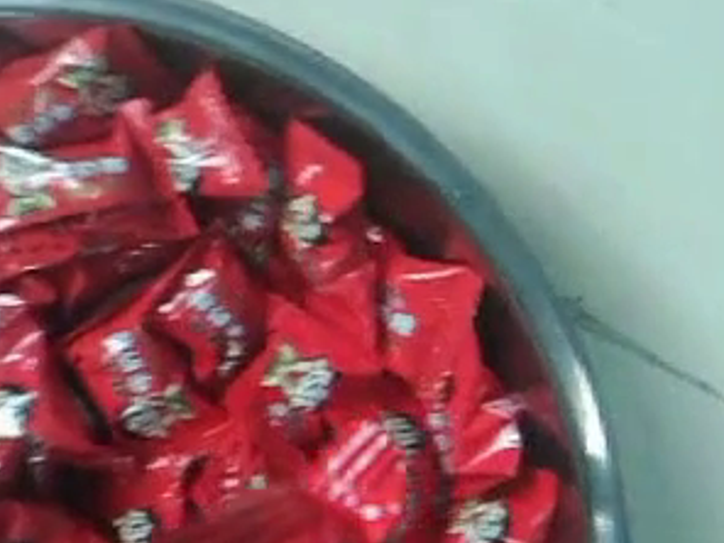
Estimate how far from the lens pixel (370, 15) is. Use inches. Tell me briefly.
From the viewpoint of this photo, pixel (370, 15) is 10.8 in away.

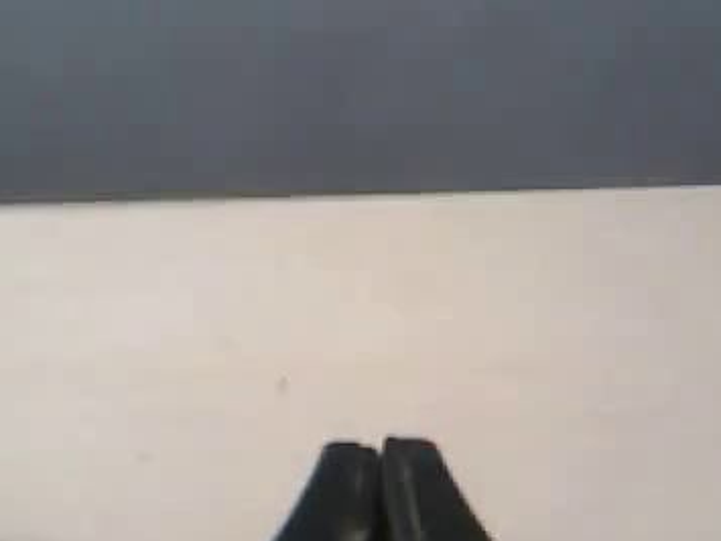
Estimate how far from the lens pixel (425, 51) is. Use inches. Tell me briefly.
From the viewpoint of this photo, pixel (425, 51) is 29.9 in away.

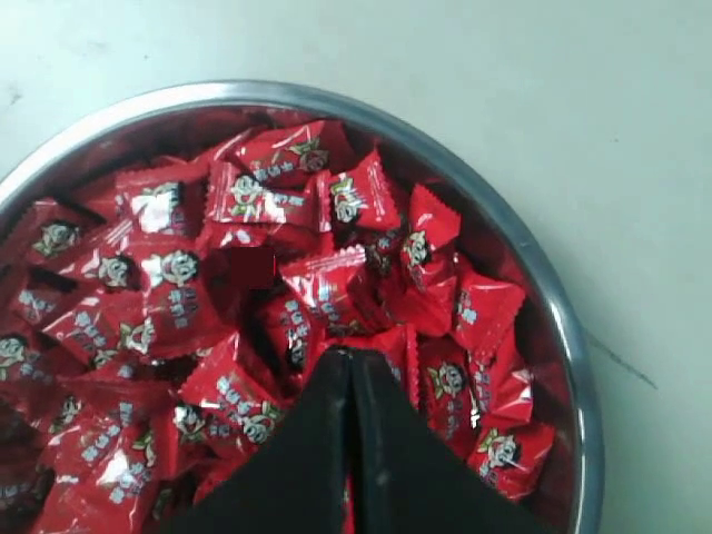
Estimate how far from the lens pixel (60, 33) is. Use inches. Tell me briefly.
From the viewpoint of this photo, pixel (60, 33) is 9.1 in away.

